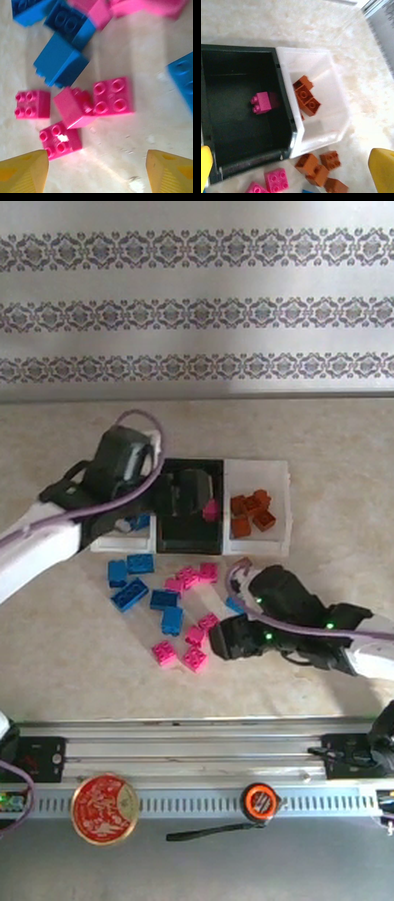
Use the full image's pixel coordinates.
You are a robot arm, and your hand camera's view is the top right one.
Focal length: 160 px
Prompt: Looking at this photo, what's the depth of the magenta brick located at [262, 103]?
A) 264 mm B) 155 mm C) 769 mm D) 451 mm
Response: A) 264 mm

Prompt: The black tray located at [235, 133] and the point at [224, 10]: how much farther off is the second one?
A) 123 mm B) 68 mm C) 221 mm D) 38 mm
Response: B) 68 mm

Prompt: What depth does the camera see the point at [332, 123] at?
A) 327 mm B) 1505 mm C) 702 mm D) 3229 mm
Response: A) 327 mm

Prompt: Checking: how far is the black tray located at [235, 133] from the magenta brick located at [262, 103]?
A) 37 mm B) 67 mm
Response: B) 67 mm

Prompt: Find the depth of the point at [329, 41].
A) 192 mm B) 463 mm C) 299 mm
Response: B) 463 mm

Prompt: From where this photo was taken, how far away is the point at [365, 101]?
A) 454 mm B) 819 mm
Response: A) 454 mm

